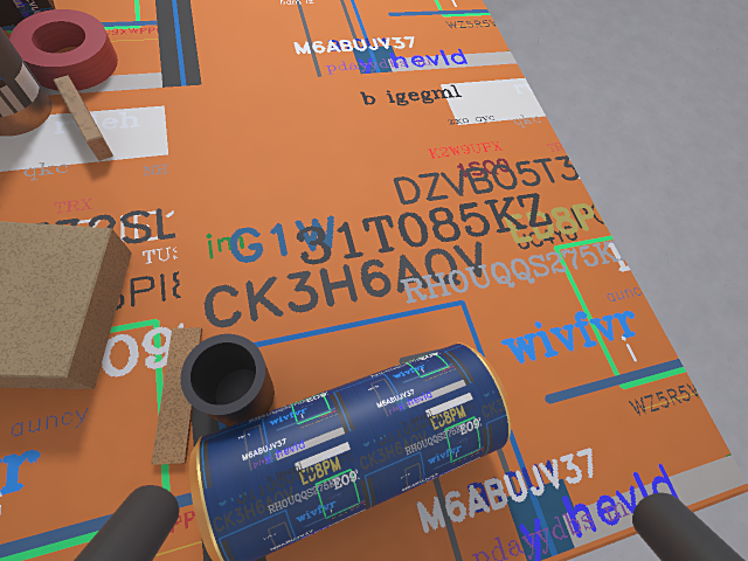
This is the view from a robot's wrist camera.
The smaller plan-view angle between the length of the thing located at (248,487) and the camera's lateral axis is 21 deg.
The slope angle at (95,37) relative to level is 0 deg.
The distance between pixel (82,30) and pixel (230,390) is 27 cm.
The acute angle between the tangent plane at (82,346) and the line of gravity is 1 deg.
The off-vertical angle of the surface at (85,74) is 0 deg.
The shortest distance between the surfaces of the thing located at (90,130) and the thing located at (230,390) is 16 cm.
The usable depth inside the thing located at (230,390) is 5 cm.
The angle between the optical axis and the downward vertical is 26 deg.
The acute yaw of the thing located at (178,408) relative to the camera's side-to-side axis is 87 deg.
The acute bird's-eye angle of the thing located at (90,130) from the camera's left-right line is 56 deg.
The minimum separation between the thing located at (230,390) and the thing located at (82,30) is 23 cm.
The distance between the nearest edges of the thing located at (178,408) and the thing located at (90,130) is 13 cm.
